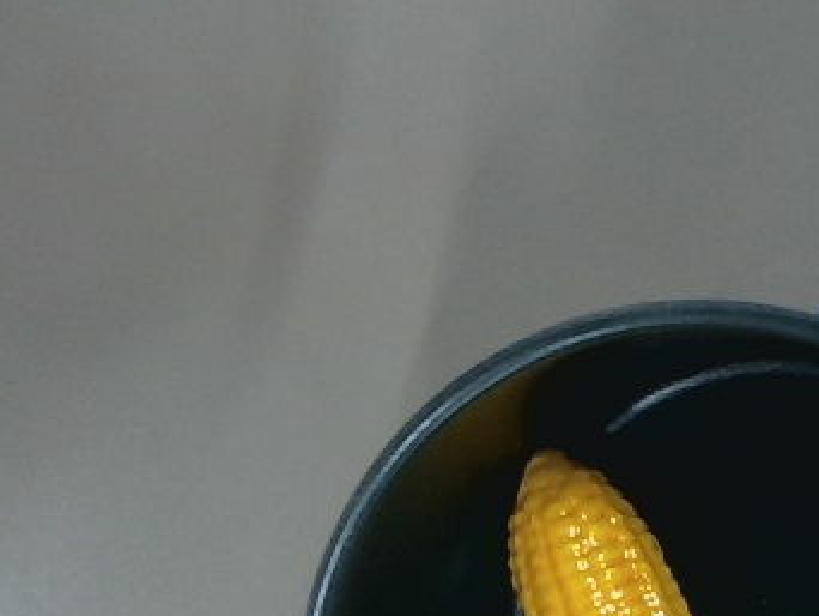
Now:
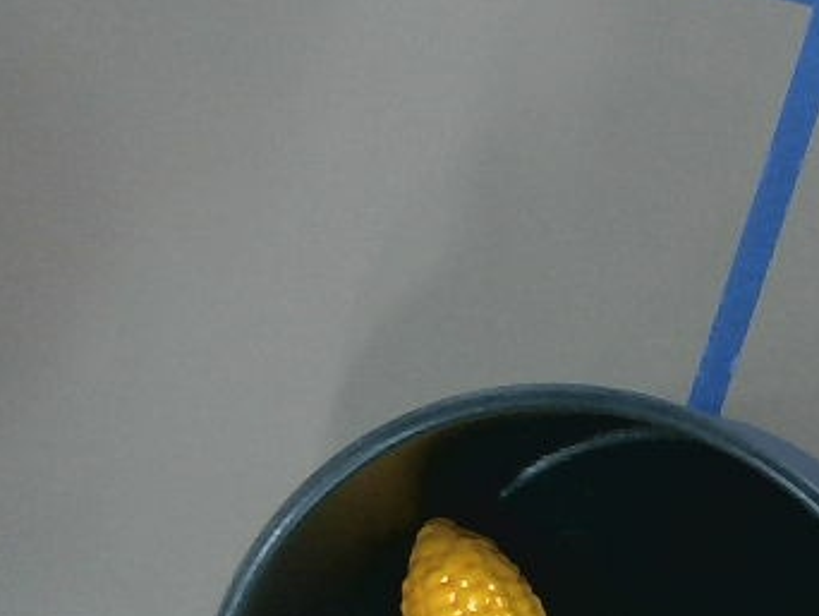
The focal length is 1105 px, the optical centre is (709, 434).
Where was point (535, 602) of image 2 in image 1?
[652, 539]
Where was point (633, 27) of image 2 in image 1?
out of view
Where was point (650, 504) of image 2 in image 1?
[771, 442]
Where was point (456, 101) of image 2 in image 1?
[563, 5]
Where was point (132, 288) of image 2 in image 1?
[209, 206]
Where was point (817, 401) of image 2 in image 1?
out of view
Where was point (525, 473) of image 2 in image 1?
[635, 407]
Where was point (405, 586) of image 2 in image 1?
[516, 519]
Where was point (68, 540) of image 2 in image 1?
[139, 473]
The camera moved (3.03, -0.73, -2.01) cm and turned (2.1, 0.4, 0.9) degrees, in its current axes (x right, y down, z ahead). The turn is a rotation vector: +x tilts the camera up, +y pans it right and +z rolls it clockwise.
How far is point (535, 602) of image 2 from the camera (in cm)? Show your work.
Same point in image 1: (652, 539)
Lens distortion: small
Corrected for the turn = (652, 539) rotated by (-2.1, -0.4, -0.9) degrees = (646, 581)
Parallax in x = 646 - 535 = 111 px
Pixels from centre = 646 - 709 = -63 px
Depth = (focal length · move right - pixels from centre · move ahead) / parallax = (1105 · 3.03 - (-63) · (-2.01)) / 111 = (3348.15 - 126.63) / 111 = 3221.52 / 111 = 29.0 cm
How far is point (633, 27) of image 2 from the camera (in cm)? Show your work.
Same point in image 1: out of view, so can't triangulate
Depth ≈ 31.0 cm
